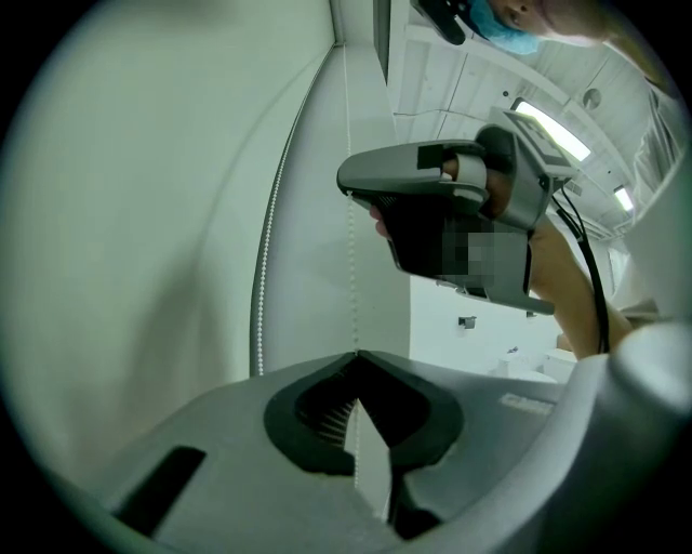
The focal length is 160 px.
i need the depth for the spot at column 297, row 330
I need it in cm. 20.1
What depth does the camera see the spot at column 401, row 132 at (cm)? 124.1
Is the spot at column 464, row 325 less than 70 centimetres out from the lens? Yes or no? no
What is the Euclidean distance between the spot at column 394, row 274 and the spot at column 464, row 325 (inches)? 72.7
